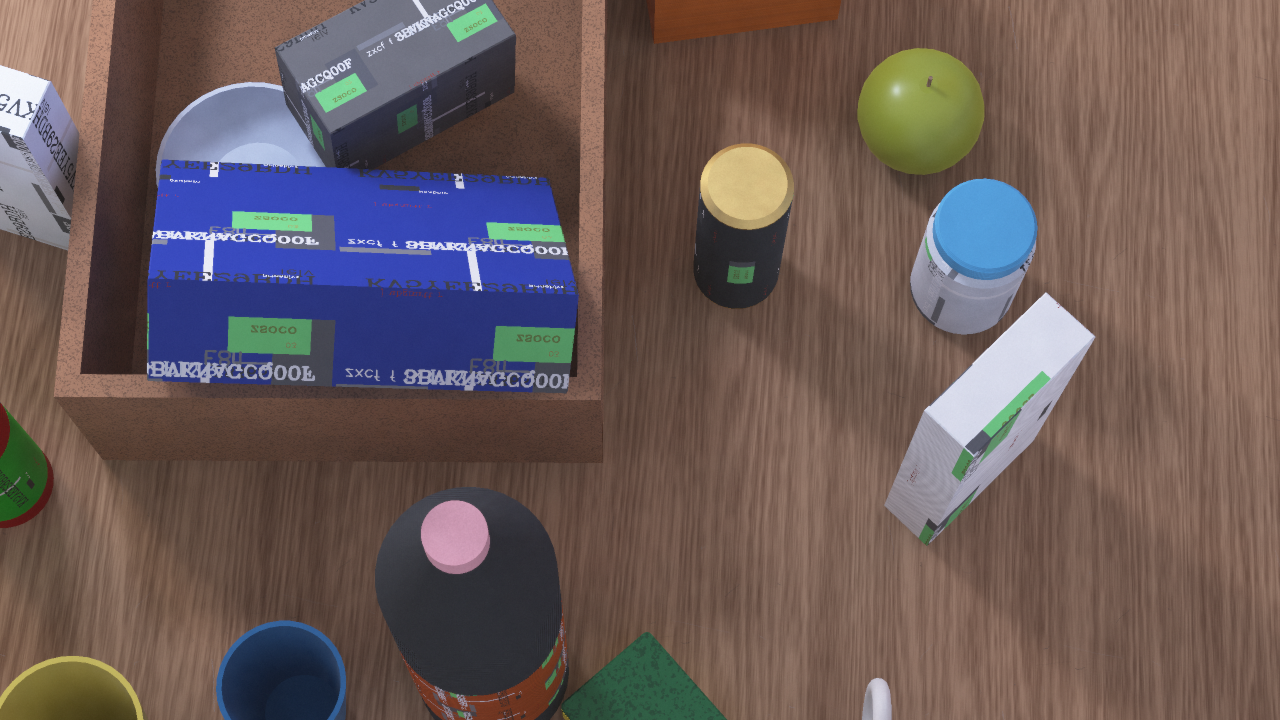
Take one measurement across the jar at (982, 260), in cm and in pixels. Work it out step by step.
Physical size: about 6.2 cm
Opposite edges: (925, 233), (1022, 279)
Size in pixels = sqrt((1022 - 925)^2 + (279 - 233)^2) = 107 px
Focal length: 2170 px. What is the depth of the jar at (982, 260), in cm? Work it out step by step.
Depth = focal length * physical size / size in pixels = 2170 * 6.2 / 107 = 125.7 cm
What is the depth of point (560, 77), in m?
1.388
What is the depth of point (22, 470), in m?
1.239
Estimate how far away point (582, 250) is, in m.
1.223
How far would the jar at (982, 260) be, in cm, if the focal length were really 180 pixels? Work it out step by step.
Depth = focal length * physical size / size in pixels = 180 * 6.2 / 107 = 10.4 cm
